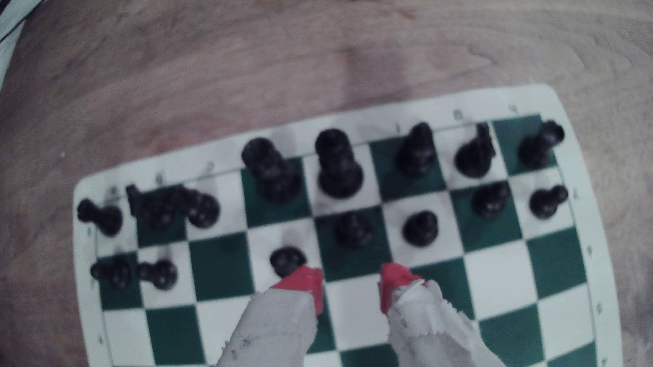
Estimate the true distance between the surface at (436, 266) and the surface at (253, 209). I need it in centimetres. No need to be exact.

10 centimetres or so.

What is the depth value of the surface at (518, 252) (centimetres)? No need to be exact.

21 centimetres from the camera.

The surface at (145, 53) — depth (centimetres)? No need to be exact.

Depth: 28 centimetres.

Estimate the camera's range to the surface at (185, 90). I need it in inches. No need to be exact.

Close to 10 inches.

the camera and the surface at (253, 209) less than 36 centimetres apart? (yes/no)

Yes.

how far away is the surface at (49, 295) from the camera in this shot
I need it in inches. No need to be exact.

About 9 inches.

